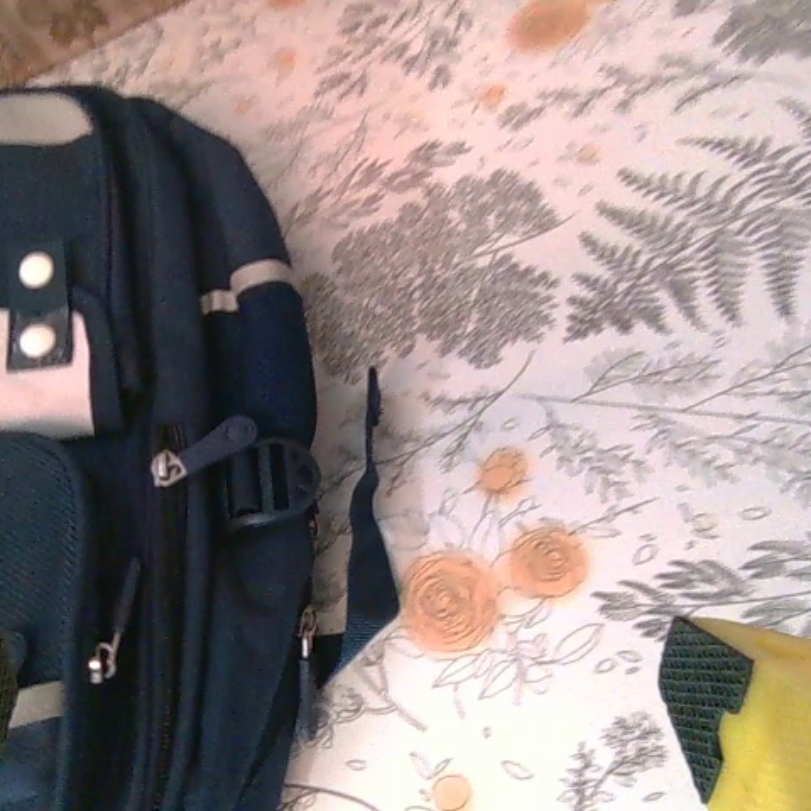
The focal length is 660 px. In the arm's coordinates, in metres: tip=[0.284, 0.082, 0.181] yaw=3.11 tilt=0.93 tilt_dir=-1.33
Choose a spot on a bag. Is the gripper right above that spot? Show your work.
Bag: pixel (49, 384)
Where the gripper would land: (496, 692)
Gap right in the picture ≈ -0.146 m
Gap up in the picture ≈ 0.112 m
Picture right, in the arm's axes = (cos(yaw), sin(yaw)) = (cos(3.11), sin(3.11)) = (-1.000, 0.032)
Picture up, in the arm's axes = (-sin(yaw), cos(yaw)) = (-0.032, -1.000)
Move = gap right × picture right + gap up × picture up = -0.146 × (-1.000, 0.032) + 0.112 × (-0.032, -1.000) = (0.142, -0.117) m
Goal = tip + move = (0.284, 0.082) + (0.142, -0.117) = (0.426, -0.035) m
Distance to move = √(0.142² + (-0.117)²) = 0.184 m
Lined up (within 0.02 m)? 0.184 ≥ 0.02, so no
